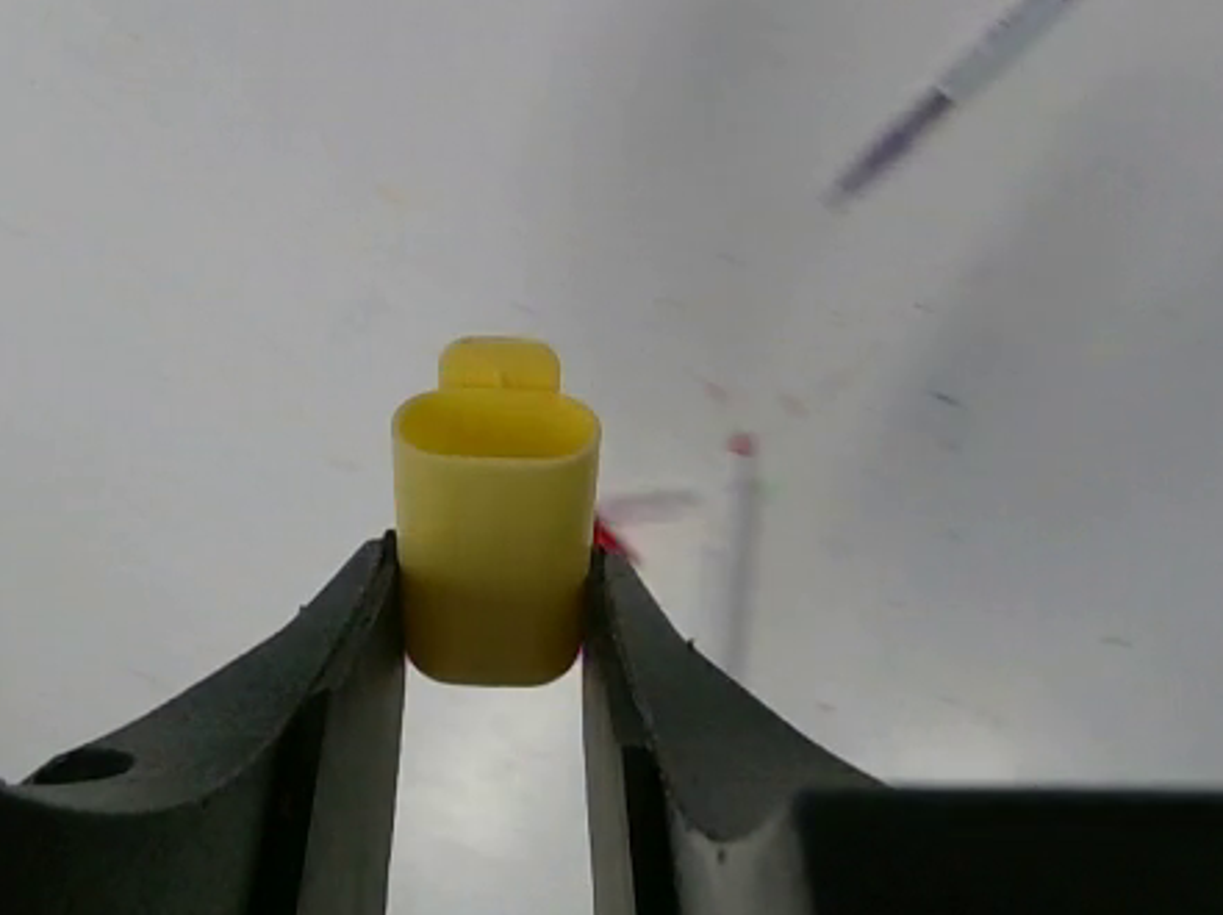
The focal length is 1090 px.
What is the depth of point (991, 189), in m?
0.371
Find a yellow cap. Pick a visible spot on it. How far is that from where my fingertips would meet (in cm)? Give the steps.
Where the fingertips would meet: pixel (501, 568), depth ~ 14.9 cm
Yellow cap: pixel (497, 500), depth ~ 12.3 cm
Ahead = object depth - fingertip depth = 12.3 - 14.9 = -2.6 cm
Right of the fingertips ~ 0.1 cm
Down from the fingertips ~ -1.1 cm
Distance = sqrt(ahead**2 + right**2 + down**2) = sqrt((-2.6)**2 + 0.1**2 + (-1.1)**2) = 2.8 cm
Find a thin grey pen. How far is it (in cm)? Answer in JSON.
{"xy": [999, 45], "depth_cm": 37.2}
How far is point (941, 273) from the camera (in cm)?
37.5
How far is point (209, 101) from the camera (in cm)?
45.7
